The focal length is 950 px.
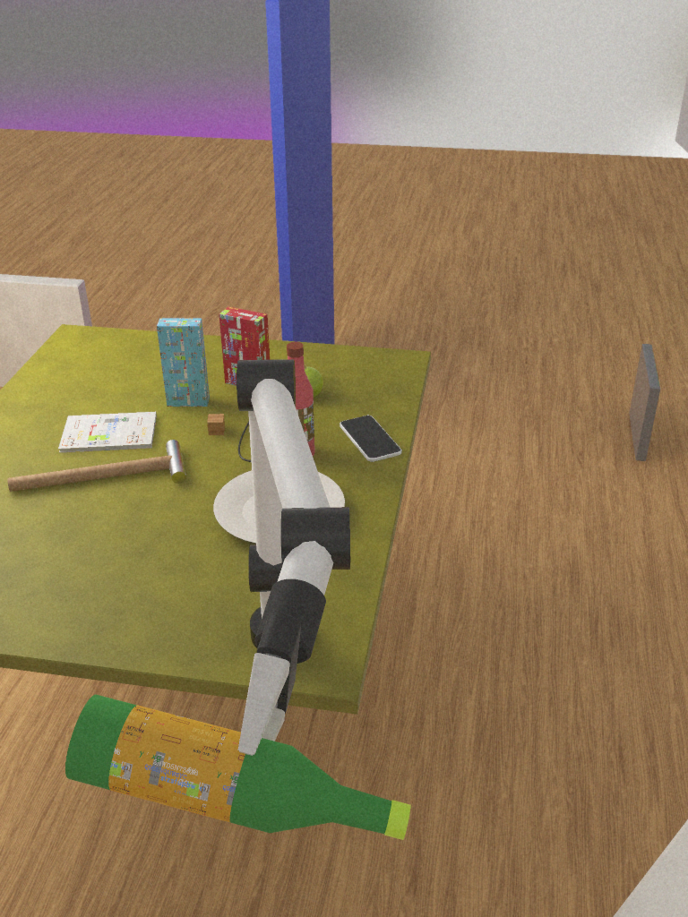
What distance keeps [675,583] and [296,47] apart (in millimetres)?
1785

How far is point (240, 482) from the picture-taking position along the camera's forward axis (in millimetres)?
1734

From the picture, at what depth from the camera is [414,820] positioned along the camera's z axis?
1967 millimetres

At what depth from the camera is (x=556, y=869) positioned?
187.4cm

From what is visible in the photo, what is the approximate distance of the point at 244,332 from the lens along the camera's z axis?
77.61 inches

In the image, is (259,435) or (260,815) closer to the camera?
(260,815)

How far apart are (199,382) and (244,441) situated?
6.85 inches

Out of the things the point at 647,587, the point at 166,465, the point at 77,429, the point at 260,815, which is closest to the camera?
the point at 260,815

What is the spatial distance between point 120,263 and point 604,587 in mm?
2826

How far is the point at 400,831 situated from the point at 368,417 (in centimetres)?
117.4

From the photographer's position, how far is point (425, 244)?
15.022 feet

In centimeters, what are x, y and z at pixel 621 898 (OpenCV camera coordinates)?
(53.0, 84.2, 182.4)

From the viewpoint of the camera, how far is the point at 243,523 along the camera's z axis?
1.649 meters

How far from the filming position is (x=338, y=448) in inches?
72.97

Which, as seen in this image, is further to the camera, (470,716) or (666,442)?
(666,442)

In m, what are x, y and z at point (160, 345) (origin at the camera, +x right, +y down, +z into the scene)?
(-0.366, -0.226, 1.906)

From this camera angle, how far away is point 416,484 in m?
2.950
